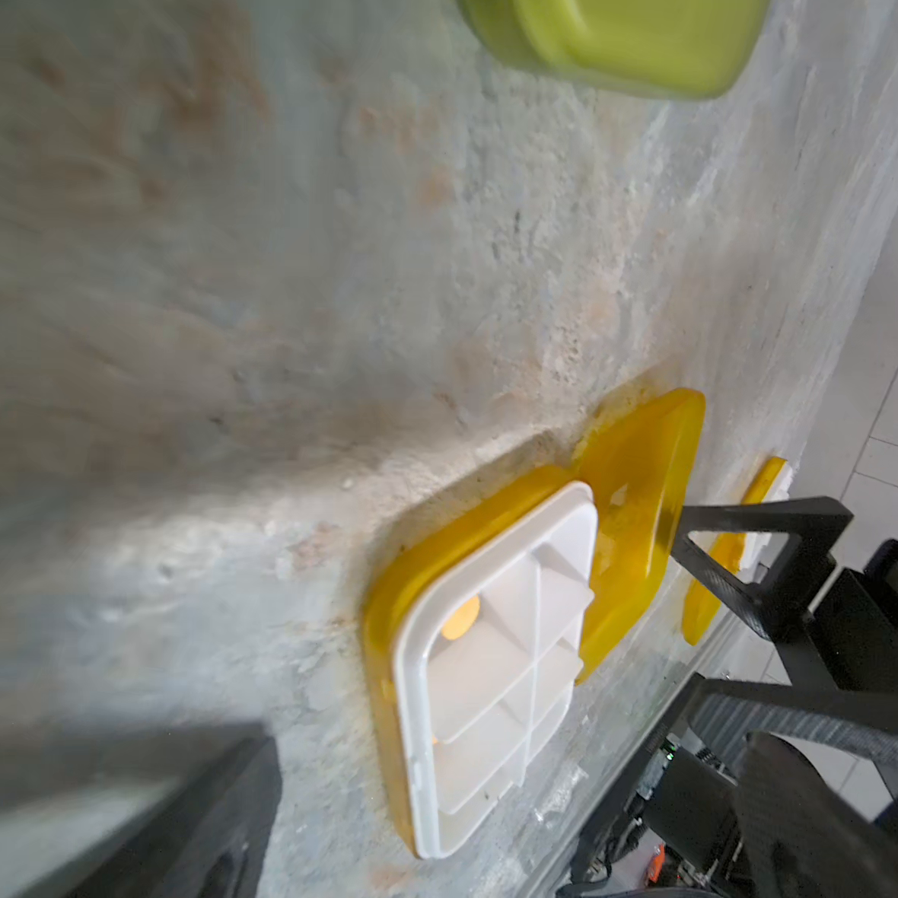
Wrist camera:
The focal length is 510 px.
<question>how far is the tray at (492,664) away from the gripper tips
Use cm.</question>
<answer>about 2.7 centimeters</answer>
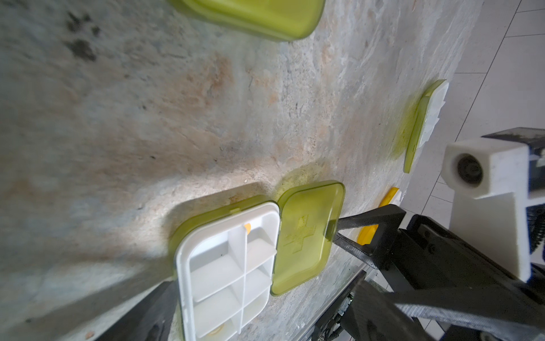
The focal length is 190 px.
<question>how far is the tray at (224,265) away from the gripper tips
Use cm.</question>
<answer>about 2.9 centimeters</answer>
